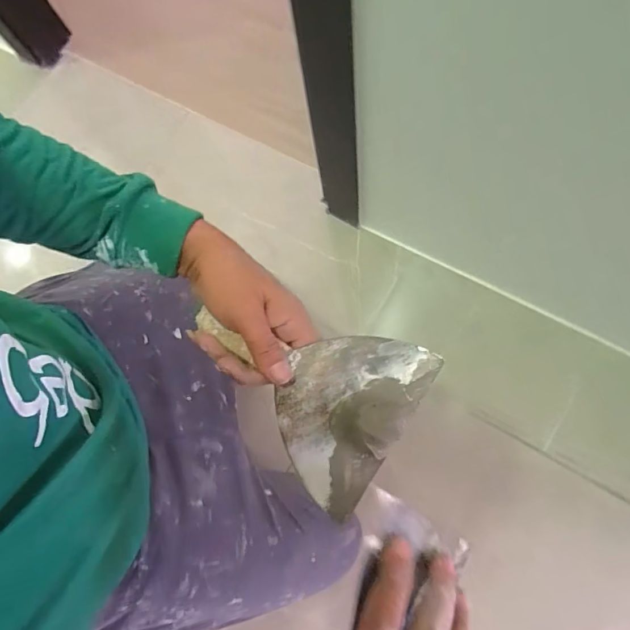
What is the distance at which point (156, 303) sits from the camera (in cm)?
62.4

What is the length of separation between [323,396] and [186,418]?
28.6 cm

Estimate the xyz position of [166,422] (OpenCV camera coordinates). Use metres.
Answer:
(-0.184, 0.133, 0.561)

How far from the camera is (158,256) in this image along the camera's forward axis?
15.02 inches

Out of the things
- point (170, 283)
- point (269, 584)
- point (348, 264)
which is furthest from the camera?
point (348, 264)

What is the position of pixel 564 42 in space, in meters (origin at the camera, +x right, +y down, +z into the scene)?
(0.332, -0.363, 0.603)

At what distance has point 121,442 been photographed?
0.393m

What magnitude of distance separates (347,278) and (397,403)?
0.555 meters

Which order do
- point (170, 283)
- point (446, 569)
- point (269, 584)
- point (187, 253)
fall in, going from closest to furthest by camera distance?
1. point (446, 569)
2. point (187, 253)
3. point (269, 584)
4. point (170, 283)

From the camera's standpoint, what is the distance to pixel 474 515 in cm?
75.2

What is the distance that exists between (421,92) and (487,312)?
1.268ft

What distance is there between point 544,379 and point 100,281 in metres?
0.709

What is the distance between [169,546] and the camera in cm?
51.4

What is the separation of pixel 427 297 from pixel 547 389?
25.4 cm

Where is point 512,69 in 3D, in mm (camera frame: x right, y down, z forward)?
(283, -351, 648)

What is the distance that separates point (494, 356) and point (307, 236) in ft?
1.365

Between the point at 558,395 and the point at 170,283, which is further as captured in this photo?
the point at 558,395

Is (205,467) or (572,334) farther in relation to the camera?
(572,334)

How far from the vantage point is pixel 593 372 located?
0.751 metres

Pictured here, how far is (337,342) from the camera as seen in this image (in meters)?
0.368

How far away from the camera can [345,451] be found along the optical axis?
1.141 feet

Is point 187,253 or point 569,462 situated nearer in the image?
point 187,253

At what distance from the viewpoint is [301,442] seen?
13.97 inches
